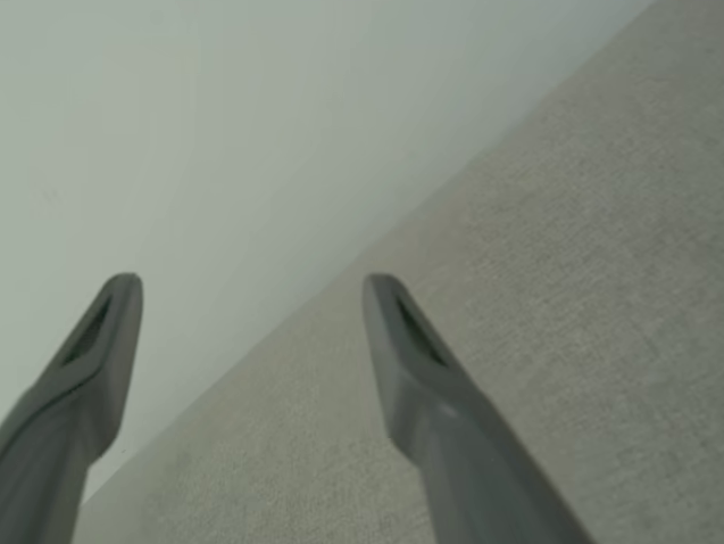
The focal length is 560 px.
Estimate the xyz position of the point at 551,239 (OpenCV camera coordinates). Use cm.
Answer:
(9.4, -1.7, 30.7)

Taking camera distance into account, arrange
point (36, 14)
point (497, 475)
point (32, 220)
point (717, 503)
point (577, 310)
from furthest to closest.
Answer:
1. point (32, 220)
2. point (36, 14)
3. point (577, 310)
4. point (717, 503)
5. point (497, 475)

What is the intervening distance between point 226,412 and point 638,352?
34.2cm

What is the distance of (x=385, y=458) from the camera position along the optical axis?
29.7 centimetres

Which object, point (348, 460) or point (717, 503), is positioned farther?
point (348, 460)

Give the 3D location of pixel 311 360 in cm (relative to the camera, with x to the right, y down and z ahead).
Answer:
(-3.8, 6.5, 41.8)

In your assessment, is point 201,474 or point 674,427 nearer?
point 674,427

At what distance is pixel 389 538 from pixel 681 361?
14.2cm

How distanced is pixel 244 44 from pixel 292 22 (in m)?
0.05

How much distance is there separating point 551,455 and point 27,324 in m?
0.73

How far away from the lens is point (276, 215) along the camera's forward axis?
64.8 cm

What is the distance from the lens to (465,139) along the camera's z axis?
2.005 feet

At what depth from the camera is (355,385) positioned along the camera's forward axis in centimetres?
35.5

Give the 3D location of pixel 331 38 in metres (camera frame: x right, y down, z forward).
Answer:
(-0.030, -0.229, 0.543)

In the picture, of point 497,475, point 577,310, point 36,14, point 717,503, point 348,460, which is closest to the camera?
point 497,475

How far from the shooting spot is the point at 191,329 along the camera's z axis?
741 mm

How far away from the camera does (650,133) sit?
11.95 inches

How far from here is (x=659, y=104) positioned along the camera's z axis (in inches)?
12.29

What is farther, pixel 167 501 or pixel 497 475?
pixel 167 501

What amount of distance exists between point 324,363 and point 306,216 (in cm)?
28.7

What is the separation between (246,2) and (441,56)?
0.20 m

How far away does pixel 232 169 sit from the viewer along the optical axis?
0.61 m

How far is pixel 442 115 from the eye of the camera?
596mm
